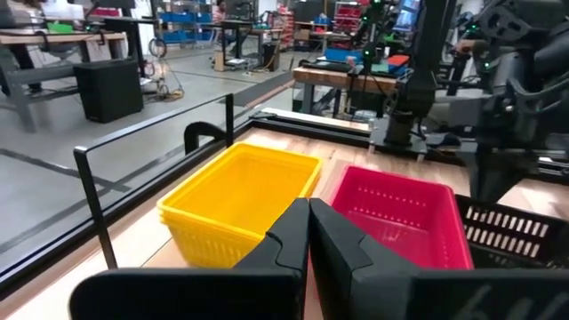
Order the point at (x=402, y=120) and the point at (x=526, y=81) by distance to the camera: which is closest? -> point at (x=526, y=81)
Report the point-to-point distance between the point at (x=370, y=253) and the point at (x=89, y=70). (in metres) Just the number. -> 3.478
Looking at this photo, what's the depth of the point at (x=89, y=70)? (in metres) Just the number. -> 2.793
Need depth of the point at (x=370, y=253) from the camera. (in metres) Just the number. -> 0.064
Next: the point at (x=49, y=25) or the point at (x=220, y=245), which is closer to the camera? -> point at (x=220, y=245)
